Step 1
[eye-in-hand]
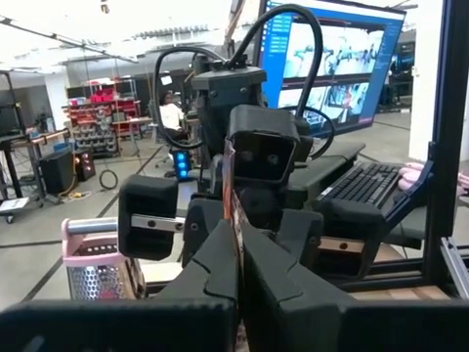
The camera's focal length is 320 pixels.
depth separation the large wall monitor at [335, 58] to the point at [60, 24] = 11.1 ft
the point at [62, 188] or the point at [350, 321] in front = the point at [350, 321]
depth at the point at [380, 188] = 3.2 ft
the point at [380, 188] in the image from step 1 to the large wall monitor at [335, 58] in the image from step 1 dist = 1.4 ft
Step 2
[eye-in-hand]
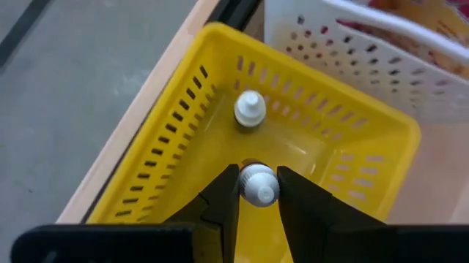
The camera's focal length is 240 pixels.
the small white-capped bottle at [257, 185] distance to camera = 0.3 ft
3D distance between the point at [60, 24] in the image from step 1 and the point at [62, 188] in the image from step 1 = 8.1 ft
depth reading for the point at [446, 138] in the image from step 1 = 1.9 ft
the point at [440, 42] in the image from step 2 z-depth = 0.3 ft
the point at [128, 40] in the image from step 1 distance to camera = 15.8 ft
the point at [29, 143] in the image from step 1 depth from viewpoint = 11.7 ft
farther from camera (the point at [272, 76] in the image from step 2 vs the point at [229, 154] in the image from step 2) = the point at [229, 154] in the image from step 2
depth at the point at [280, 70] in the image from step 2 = 0.4 ft
